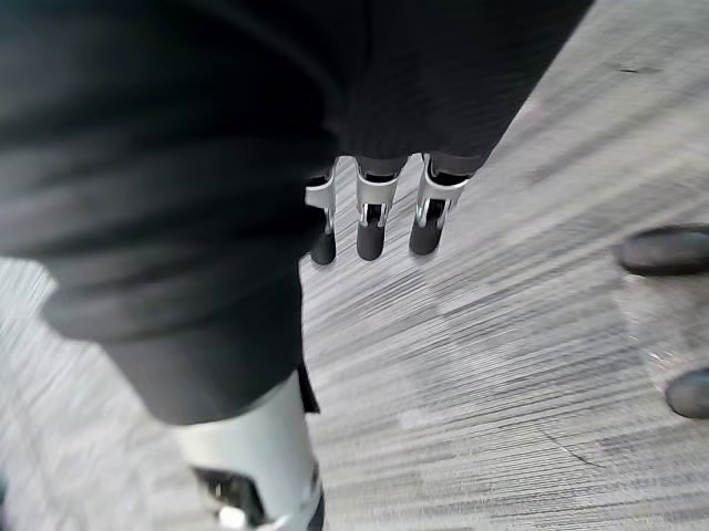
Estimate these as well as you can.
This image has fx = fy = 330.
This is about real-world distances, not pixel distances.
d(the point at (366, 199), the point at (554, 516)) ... 67.9 centimetres
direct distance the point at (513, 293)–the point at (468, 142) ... 54.3 centimetres
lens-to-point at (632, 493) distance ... 49.6 centimetres
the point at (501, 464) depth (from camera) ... 60.2 centimetres
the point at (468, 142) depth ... 9.6 centimetres
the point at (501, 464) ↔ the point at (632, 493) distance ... 18.5 centimetres
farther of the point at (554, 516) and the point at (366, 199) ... The point at (554, 516)
